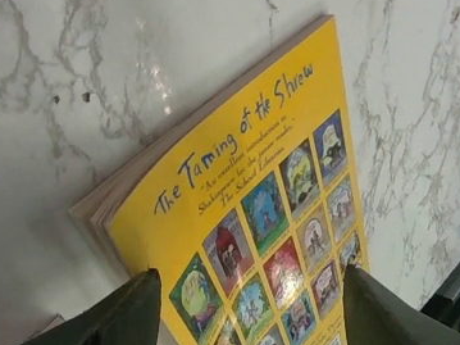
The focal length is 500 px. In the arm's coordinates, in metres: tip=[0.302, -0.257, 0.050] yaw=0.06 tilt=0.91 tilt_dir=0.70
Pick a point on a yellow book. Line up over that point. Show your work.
Yellow book: at (241, 204)
Going straight down, the gripper lands at: (186, 250)
Error right in the image: about 0.030 m
Error up in the image: about 0.006 m
Image right, in the arm's axes = (cos(yaw), sin(yaw)) = (cos(0.06), sin(0.06)) = (0.998, 0.060)
Image up, in the arm's axes = (-sin(yaw), cos(yaw)) = (-0.060, 0.998)
Move = error right * image right + error up * image up = 0.030 * (0.998, 0.060) + 0.006 * (-0.060, 0.998) = (0.030, 0.008) m
New position = tip + move = (0.302, -0.257) + (0.030, 0.008) = (0.332, -0.249) m
Distance to move = sqrt(0.030^2 + 0.008^2) = 0.031 m
Lined up already (within 0.02 m)? 0.031 >= 0.02, so no
